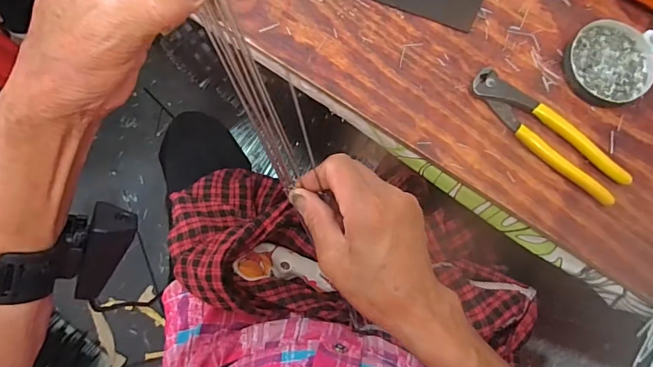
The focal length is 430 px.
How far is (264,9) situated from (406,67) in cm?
15.0

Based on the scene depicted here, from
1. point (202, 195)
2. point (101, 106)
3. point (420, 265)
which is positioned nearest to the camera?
point (101, 106)

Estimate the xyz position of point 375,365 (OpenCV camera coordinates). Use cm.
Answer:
(4.7, 17.2, 41.1)

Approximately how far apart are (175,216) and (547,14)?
0.47m

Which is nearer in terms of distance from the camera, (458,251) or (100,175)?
(458,251)

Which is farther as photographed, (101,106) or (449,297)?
(449,297)

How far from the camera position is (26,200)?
261 mm

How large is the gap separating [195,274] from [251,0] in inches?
11.77

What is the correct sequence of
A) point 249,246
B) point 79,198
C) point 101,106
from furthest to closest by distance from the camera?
point 79,198, point 249,246, point 101,106

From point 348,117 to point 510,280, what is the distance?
276mm

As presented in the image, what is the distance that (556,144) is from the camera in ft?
1.30

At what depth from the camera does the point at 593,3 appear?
42.1 centimetres

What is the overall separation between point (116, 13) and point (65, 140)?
9.4 cm

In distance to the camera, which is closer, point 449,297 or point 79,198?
point 449,297

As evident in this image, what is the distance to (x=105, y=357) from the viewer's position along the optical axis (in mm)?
1069

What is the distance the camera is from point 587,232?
38.9 cm

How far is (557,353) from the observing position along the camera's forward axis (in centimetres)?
84.6

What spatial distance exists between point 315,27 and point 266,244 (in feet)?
0.83

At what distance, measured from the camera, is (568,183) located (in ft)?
1.29

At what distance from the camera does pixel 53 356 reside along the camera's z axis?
1046 mm

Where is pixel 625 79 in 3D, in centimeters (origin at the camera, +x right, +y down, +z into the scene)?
(28.8, -10.0, 40.0)

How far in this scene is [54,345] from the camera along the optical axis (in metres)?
1.06

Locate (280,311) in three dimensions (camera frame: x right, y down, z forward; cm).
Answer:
(-5.5, 15.5, 52.8)
